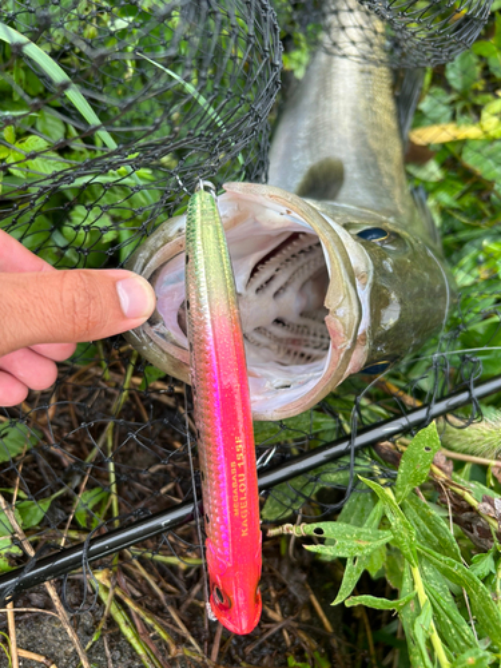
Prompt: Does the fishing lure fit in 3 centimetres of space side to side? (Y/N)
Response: Y.

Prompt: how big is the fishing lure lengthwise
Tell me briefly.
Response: Somewhere around 15.3 centimetres.

